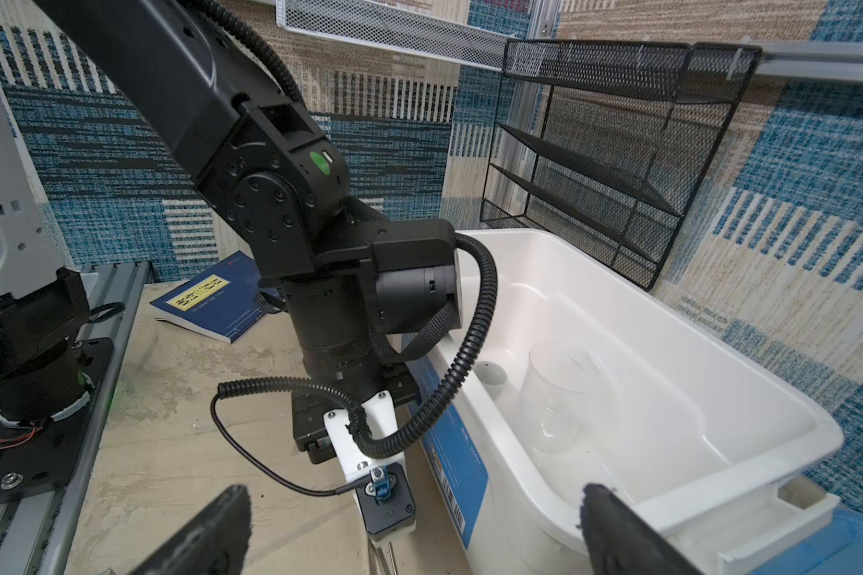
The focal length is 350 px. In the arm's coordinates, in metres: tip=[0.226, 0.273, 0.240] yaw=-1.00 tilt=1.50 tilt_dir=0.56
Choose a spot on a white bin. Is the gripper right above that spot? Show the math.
White bin: pixel (716, 431)
Spot straight below the gripper: below the picture
Gap right in the picture ≈ 0.273 m
Gap up in the picture ≈ 0.147 m
Picture right, in the arm's axes = (cos(yaw), sin(yaw)) = (cos(-1.00), sin(-1.00)) = (0.540, -0.841)
Picture up, in the arm's axes = (-sin(yaw), cos(yaw)) = (0.841, 0.540)
Move = gap right × picture right + gap up × picture up = 0.273 × (0.540, -0.841) + 0.147 × (0.841, 0.540) = (0.271, -0.150) m
New position = tip + move = (0.226, 0.273) + (0.271, -0.150) = (0.497, 0.123) m
Length of the move = √(0.271² + (-0.150)²) = 0.310 m
Lined up (within 0.02 m)? 0.310 ≥ 0.02, so no
